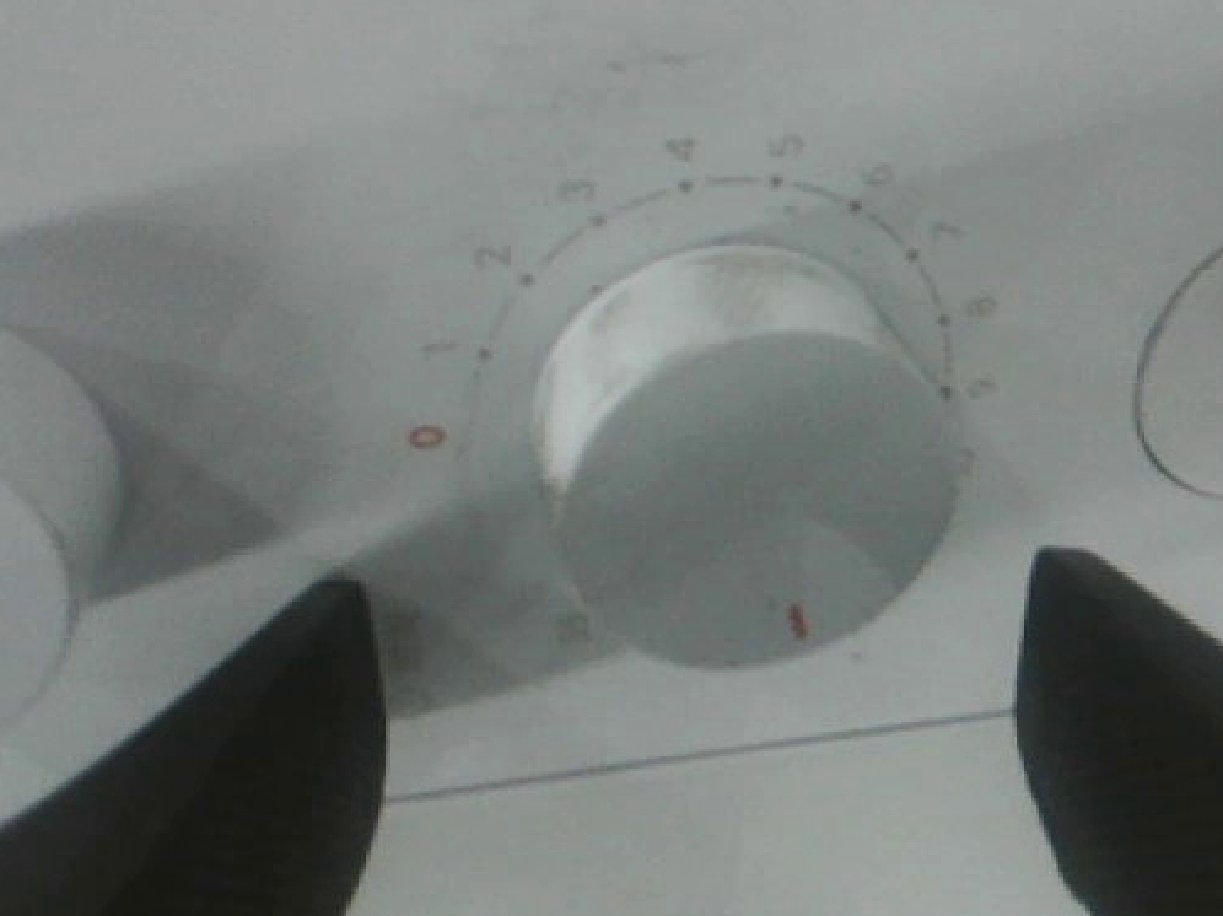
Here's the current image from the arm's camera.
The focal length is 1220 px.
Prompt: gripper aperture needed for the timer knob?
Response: About 35 mm, judging by the image.

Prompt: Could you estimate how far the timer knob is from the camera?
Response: Looks like 106 mm.

